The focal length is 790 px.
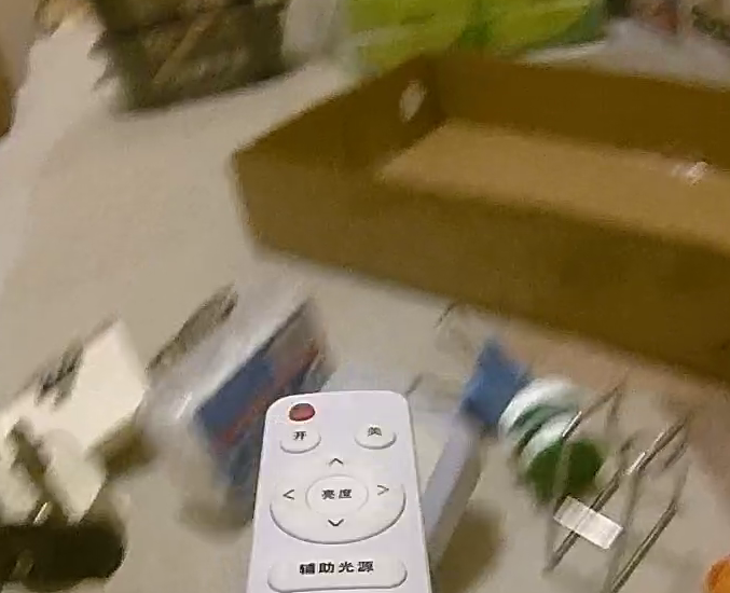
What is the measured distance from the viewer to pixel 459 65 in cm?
58.0

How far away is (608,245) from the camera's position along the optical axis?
1.088ft

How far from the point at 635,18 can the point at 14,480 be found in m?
0.776

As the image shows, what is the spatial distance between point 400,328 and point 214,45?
48.4 centimetres

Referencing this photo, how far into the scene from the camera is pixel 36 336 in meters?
0.458

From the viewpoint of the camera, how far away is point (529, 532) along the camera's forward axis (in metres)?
0.283

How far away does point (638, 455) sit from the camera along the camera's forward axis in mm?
305

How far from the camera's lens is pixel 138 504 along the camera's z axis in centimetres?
32.4

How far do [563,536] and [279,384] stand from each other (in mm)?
125

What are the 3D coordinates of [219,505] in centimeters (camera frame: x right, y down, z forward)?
(-5.6, 8.0, 30.1)

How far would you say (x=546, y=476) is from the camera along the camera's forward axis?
0.940 ft

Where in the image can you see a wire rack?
(620,513)

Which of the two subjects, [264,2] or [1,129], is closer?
[264,2]

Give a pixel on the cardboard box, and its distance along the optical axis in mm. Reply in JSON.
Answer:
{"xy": [566, 231], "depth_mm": 341}

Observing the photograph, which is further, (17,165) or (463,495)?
(17,165)

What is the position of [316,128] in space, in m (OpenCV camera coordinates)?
(-0.030, -0.109, 0.512)

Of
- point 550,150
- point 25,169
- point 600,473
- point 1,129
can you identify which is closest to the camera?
point 600,473

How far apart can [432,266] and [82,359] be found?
0.602 feet

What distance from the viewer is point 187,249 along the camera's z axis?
1.686 ft
